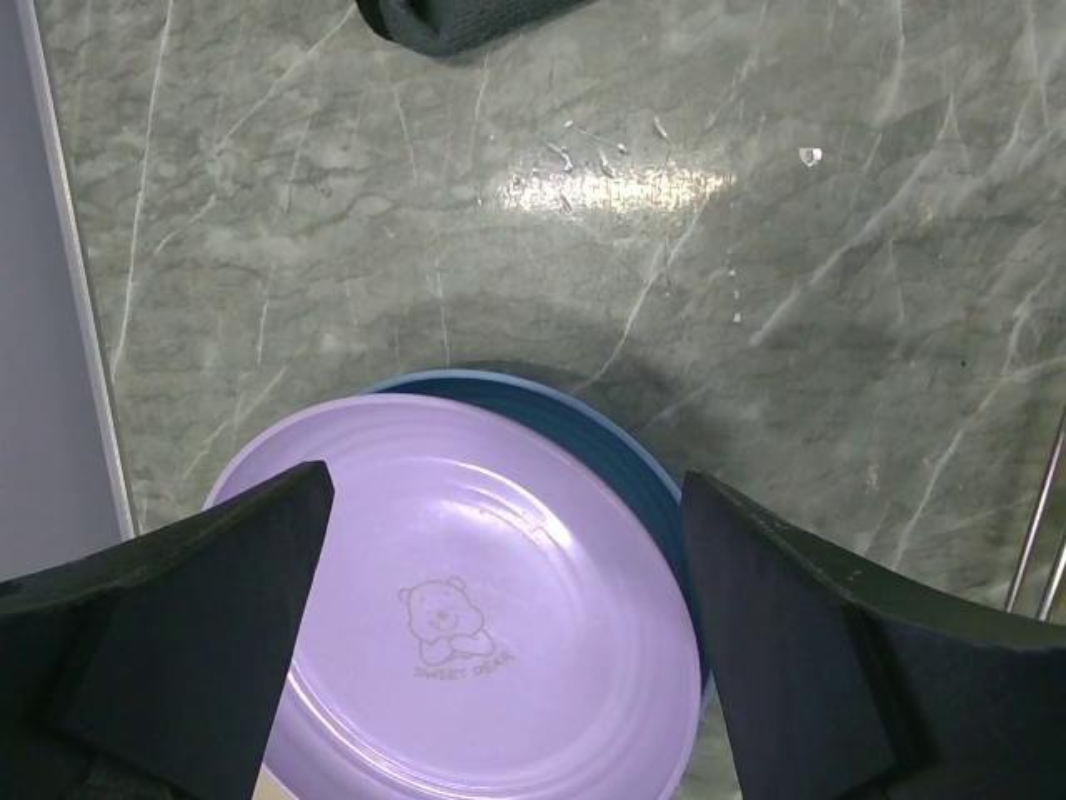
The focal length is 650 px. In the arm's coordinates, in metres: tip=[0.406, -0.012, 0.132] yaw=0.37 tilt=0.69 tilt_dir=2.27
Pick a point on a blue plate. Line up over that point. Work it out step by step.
Blue plate: at (538, 407)
Where the gripper would land: (582, 397)
Gap right in the image ≈ -0.016 m
Gap up in the image ≈ -0.006 m
Image right, in the arm's axes = (cos(yaw), sin(yaw)) = (cos(0.37), sin(0.37)) = (0.932, 0.362)
Image up, in the arm's axes = (-sin(yaw), cos(yaw)) = (-0.362, 0.932)
Move = gap right × image right + gap up × image up = -0.016 × (0.932, 0.362) + (-0.006) × (-0.362, 0.932) = (-0.013, -0.011) m
New position = tip + move = (0.406, -0.012) + (-0.013, -0.011) = (0.393, -0.023) m
Length of the move = √((-0.013)² + (-0.011)²) = 0.017 m
Lined up before moving (within 0.02 m)? 0.017 < 0.02, so yes
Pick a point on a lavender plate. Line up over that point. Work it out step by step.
Lavender plate: at (497, 640)
Where the gripper would land: (582, 397)
Gap right in the image ≈ -0.028 m
Gap up in the image ≈ -0.098 m
Image right, in the arm's axes = (cos(yaw), sin(yaw)) = (cos(0.37), sin(0.37)) = (0.932, 0.362)
Image up, in the arm's axes = (-sin(yaw), cos(yaw)) = (-0.362, 0.932)
Move = gap right × image right + gap up × image up = -0.028 × (0.932, 0.362) + (-0.098) × (-0.362, 0.932) = (0.009, -0.101) m
New position = tip + move = (0.406, -0.012) + (0.009, -0.101) = (0.415, -0.113) m
Length of the move = √(0.009² + (-0.101)²) = 0.101 m
Lined up before moving (within 0.02 m)? 0.101 ≥ 0.02, so no
